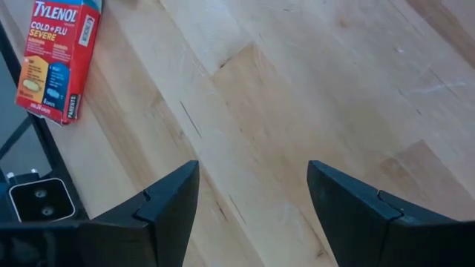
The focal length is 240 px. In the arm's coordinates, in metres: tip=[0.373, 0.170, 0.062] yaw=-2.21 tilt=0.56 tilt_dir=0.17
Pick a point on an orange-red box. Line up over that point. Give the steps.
Orange-red box: at (55, 60)
Spot straight below the gripper: (291, 160)
Offset right in the image ≈ -0.228 m
Offset up in the image ≈ 0.092 m
Image right, in the arm's axes = (cos(yaw), sin(yaw)) = (cos(-2.21), sin(-2.21)) = (-0.597, -0.803)
Image up, in the arm's axes = (-sin(yaw), cos(yaw)) = (0.803, -0.597)
Move = offset right × image right + offset up × image up = -0.228 × (-0.597, -0.803) + 0.092 × (0.803, -0.597) = (0.210, 0.128) m
Goal = tip + move = (0.373, 0.170) + (0.210, 0.128) = (0.583, 0.298) m
Length of the move = √(0.210² + 0.128²) = 0.246 m
Lined up to begin with (within 0.02 m)? 0.246 ≥ 0.02, so no
